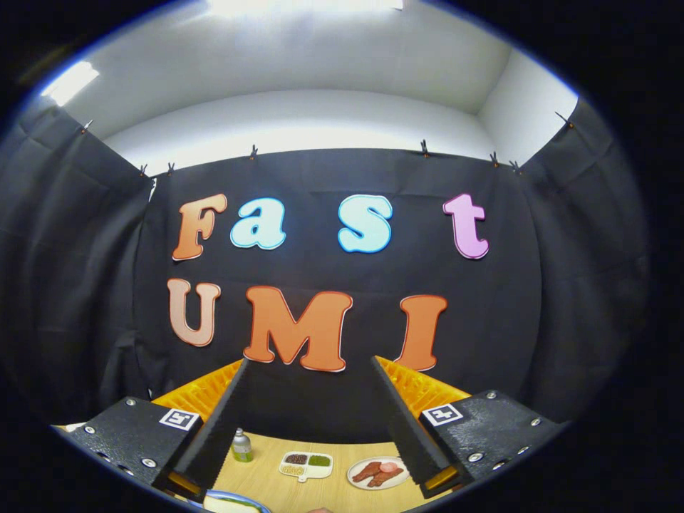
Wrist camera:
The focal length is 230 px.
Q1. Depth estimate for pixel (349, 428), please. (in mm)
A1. About 629 millimetres

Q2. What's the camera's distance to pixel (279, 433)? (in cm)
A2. About 63.6 centimetres

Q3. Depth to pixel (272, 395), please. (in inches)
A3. About 27.0 inches

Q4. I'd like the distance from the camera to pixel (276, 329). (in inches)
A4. About 29.4 inches

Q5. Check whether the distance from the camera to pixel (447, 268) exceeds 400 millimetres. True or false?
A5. True

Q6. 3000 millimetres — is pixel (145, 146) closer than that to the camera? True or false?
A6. True

